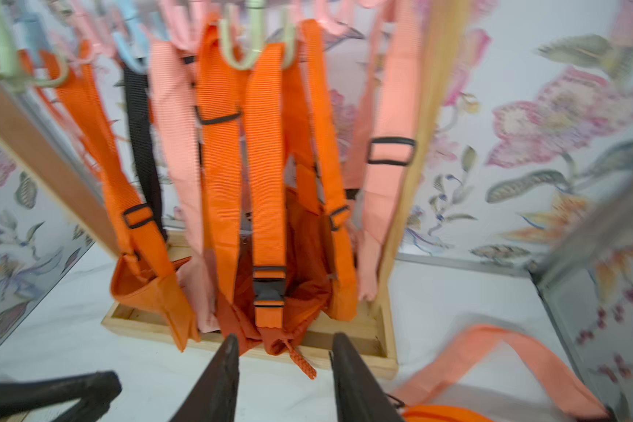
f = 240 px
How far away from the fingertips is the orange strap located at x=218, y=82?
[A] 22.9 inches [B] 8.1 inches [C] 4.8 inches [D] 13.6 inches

B

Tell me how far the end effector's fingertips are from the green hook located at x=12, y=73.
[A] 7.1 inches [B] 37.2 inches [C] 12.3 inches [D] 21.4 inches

C

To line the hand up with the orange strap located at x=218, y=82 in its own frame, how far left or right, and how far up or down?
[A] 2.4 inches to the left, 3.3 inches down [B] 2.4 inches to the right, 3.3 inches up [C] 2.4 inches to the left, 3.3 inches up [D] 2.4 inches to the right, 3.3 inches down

C

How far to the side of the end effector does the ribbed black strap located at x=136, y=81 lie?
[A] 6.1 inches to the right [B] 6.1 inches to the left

B

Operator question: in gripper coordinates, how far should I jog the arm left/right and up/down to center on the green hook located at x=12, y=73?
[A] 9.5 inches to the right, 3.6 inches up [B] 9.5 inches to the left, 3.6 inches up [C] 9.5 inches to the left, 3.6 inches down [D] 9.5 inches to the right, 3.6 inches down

B

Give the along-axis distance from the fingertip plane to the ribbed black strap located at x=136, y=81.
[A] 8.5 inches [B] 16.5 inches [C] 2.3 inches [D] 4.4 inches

A

